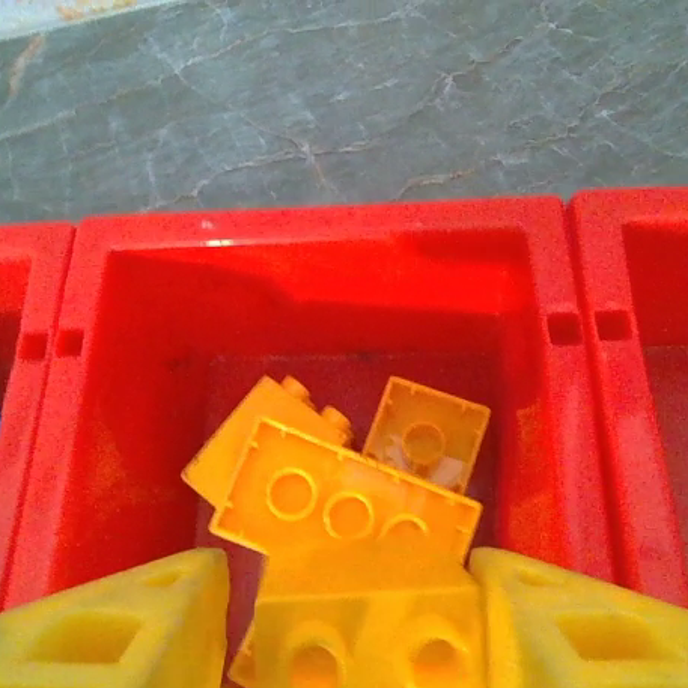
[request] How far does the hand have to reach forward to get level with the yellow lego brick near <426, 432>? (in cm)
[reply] Around 7.9 cm
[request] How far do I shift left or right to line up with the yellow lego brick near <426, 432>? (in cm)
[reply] Right: 2.3 cm
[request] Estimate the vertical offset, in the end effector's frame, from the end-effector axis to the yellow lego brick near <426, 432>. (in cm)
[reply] Down: 2.5 cm
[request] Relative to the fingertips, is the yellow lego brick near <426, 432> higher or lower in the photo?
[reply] Higher
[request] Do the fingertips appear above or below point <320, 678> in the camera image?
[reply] Above
